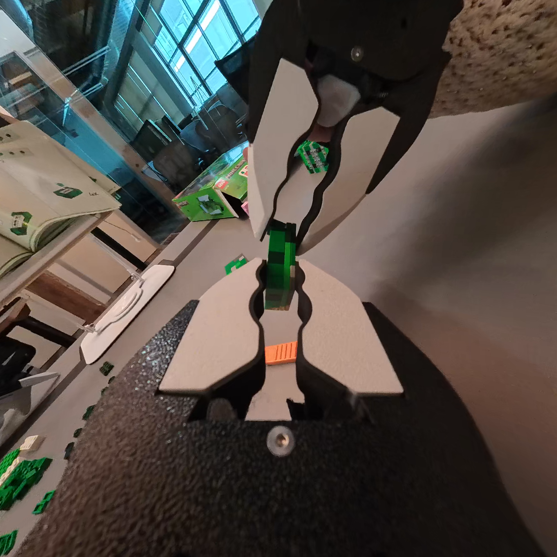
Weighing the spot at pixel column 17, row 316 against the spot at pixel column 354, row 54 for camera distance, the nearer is the spot at pixel column 354, row 54.
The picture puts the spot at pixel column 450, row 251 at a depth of 0.17 meters.
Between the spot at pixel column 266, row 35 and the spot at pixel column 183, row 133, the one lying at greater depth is the spot at pixel column 183, row 133.
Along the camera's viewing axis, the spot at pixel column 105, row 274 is 3.30 meters out.
